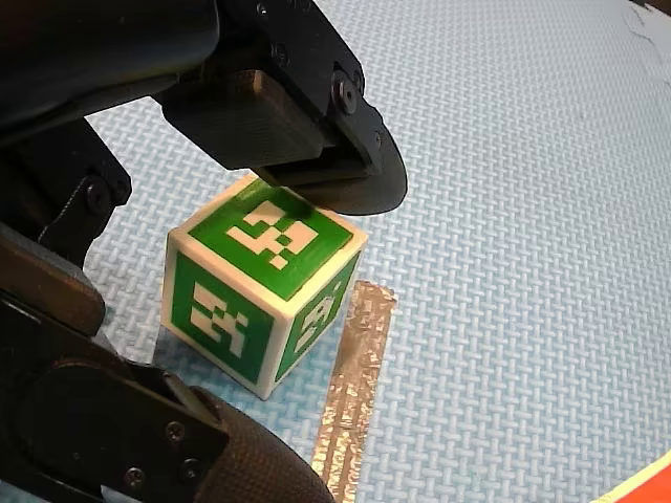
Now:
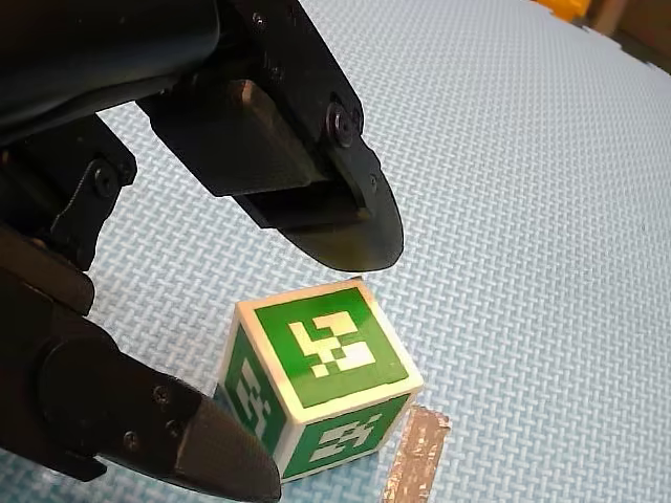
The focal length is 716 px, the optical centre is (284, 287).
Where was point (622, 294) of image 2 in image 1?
[563, 175]
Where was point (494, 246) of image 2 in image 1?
[427, 135]
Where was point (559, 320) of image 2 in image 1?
[499, 198]
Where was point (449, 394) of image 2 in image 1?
[392, 269]
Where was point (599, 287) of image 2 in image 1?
[538, 169]
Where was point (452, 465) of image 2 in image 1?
[402, 336]
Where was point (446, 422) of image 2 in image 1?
[391, 295]
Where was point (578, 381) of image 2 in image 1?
[523, 254]
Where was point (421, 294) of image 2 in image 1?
hidden
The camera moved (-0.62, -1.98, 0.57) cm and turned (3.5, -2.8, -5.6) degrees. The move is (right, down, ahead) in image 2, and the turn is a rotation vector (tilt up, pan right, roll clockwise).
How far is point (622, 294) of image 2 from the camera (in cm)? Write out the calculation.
In image 1: (563, 175)
Lens distortion: too large to triangulate
Depth ≈ 24.7 cm
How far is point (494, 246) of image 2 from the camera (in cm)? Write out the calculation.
In image 1: (427, 135)
Lens distortion: too large to triangulate
Depth ≈ 24.8 cm
